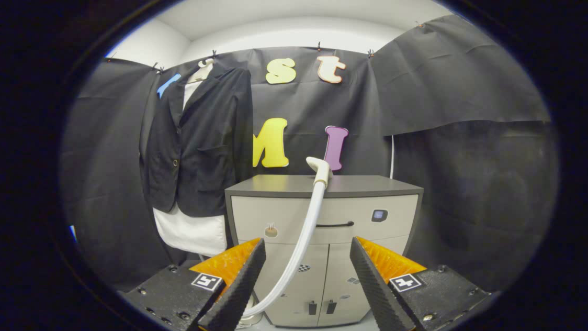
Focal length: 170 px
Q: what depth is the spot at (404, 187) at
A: 38.1 cm
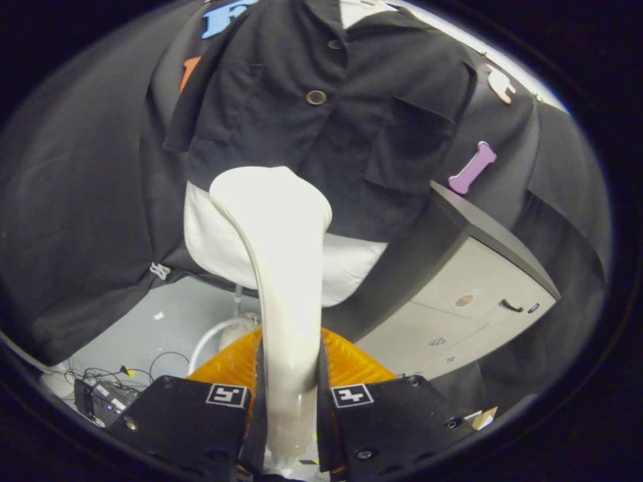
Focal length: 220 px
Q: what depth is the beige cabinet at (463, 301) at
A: 28.6 cm
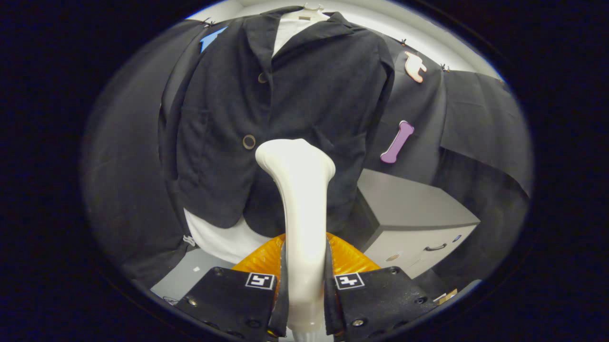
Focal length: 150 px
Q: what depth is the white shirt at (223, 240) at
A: 26.5 cm
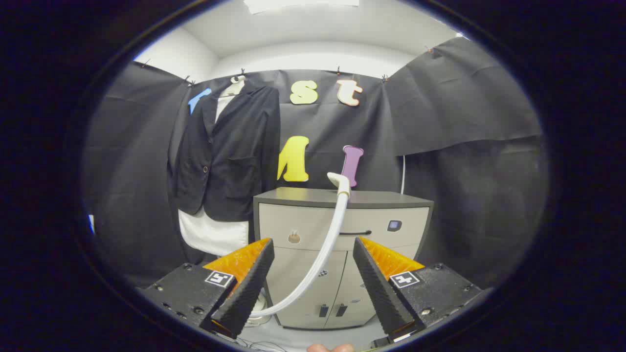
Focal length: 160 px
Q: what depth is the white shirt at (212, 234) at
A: 43.9 cm
